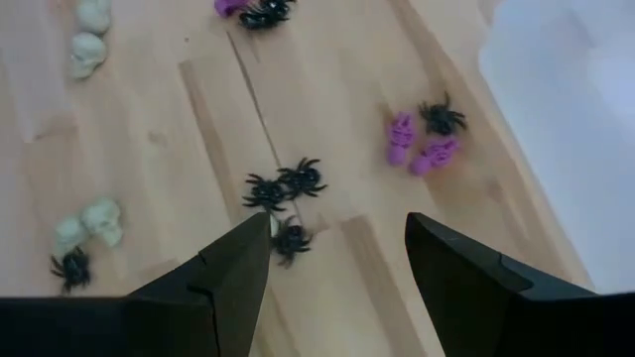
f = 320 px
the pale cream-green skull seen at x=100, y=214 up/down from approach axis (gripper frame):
42 millimeters down
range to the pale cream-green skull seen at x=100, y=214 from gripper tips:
183 millimeters
